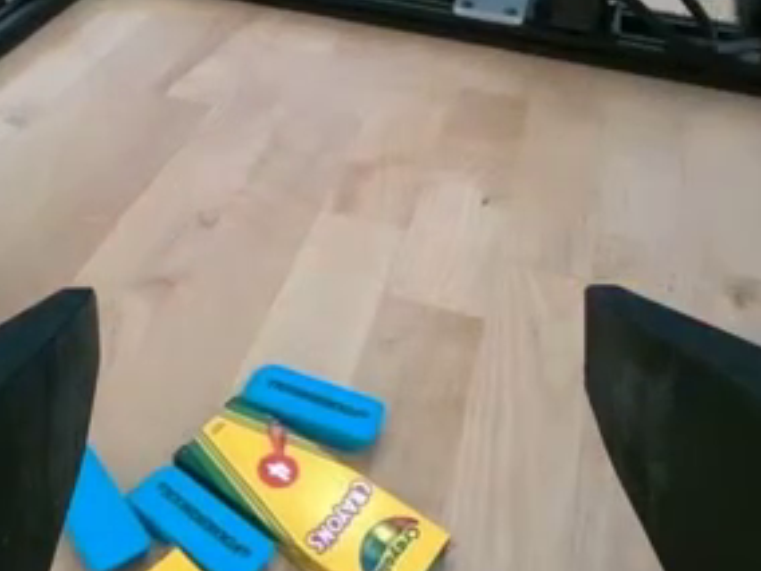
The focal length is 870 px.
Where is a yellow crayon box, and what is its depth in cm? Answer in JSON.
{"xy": [363, 542], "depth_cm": 29.5}
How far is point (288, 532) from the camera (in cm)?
29.8
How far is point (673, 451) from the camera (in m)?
0.087
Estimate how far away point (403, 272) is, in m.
0.427
